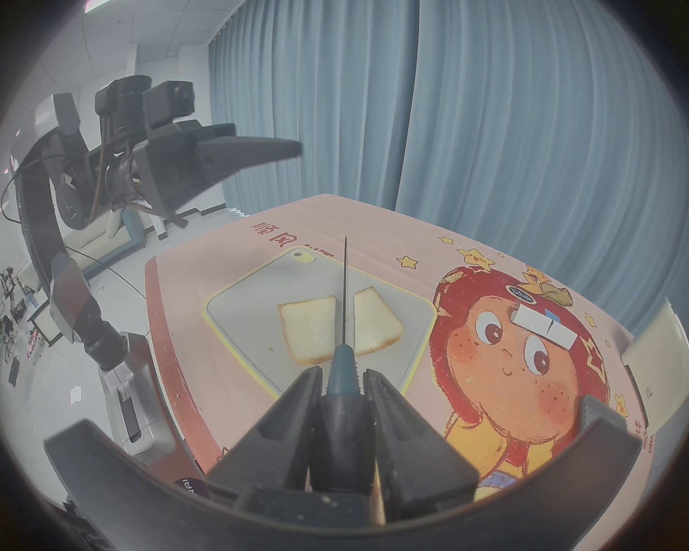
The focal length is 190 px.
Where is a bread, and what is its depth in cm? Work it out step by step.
Location: (379, 328)
Opposite edges: (354, 321), (400, 320)
Apparent span = sqrt((400 - 354)^2 + (321 - 320)^2) = 46 px
True span ≈ 5.2 cm
Distance from the camera = focal length * true span / apparent span = 190 * 5.2 / 46 = 21.5 cm
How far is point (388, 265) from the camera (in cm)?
30.0
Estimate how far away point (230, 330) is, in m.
0.188
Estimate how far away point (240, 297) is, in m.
0.228
